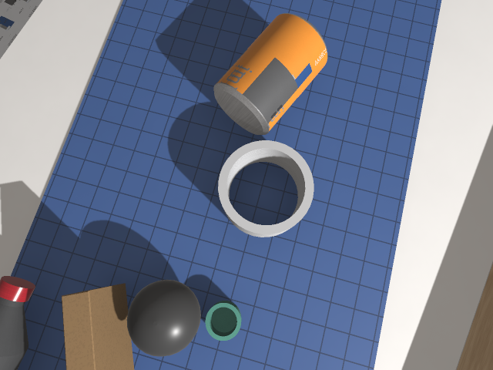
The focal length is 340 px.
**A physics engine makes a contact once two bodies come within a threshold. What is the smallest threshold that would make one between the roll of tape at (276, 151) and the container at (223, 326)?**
about 7.1 cm

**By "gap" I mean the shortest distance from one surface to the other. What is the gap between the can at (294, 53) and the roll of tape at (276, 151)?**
about 1.3 cm

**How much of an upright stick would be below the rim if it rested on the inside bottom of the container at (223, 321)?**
about 1.6 cm

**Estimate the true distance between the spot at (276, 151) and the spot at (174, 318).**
about 18.1 cm

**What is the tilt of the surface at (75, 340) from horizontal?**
about 0°

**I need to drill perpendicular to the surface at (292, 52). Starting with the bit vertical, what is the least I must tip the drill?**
about 18°

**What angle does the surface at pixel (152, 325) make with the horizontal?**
about 7°

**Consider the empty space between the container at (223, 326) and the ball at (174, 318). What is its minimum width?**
about 0.6 cm

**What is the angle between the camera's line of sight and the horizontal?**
about 78°

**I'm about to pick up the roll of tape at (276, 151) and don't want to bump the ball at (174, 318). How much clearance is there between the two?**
about 7.5 cm

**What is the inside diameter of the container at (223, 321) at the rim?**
about 2.7 cm

